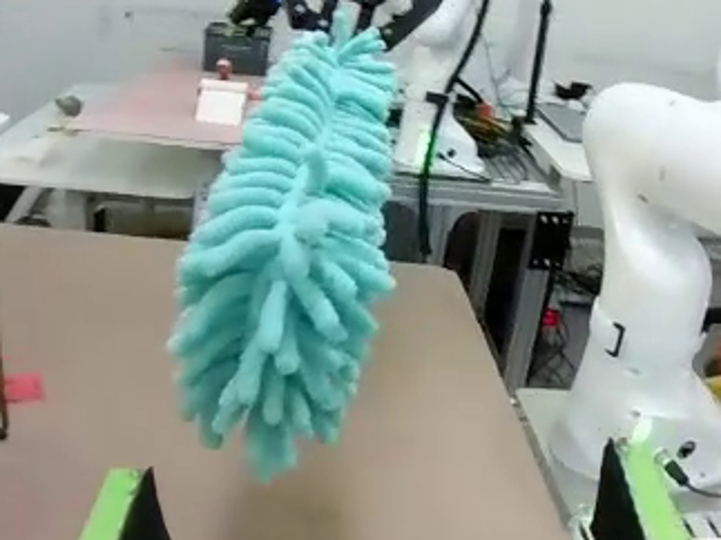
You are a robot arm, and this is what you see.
point (505, 266) distance to camera: 208.8 centimeters.
farther from viewpoint point (152, 436) vs point (226, 59): Point (226, 59).
distant one of point (699, 393), point (253, 1): Point (253, 1).
